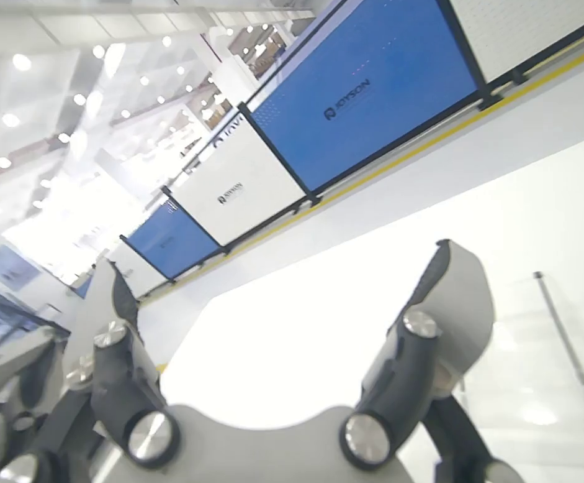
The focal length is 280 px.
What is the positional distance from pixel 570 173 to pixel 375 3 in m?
1.715

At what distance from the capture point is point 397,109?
183.1cm

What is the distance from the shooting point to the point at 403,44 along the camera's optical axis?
159.0 cm

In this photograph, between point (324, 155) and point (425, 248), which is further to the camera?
point (324, 155)

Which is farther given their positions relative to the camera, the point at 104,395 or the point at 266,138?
the point at 266,138

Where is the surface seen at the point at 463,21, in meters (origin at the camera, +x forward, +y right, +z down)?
(1.420, 0.870, -1.113)

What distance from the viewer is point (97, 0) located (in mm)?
3358

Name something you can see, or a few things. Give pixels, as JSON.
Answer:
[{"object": "loose tie", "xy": [563, 344]}, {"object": "bench", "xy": [364, 232]}]

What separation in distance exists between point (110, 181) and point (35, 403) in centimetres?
588.0

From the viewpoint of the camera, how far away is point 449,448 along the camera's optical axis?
7.1 centimetres

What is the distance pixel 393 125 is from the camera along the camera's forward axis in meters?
1.905

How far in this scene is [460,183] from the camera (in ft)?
4.560

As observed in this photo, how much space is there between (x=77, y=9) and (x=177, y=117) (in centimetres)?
225.9

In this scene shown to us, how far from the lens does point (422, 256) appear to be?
390 mm

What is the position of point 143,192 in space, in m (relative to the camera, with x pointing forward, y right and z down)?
(5.186, -2.835, -0.938)

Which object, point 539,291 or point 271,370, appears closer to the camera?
point 539,291

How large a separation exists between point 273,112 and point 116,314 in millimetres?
2295

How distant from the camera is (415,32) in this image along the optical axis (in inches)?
60.49
